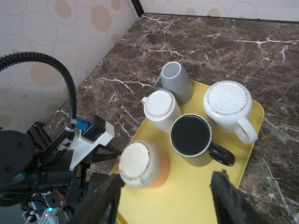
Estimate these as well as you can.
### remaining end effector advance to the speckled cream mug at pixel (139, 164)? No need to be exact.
approx. 0.12 m

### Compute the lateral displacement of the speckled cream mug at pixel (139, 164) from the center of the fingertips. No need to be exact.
0.05 m left

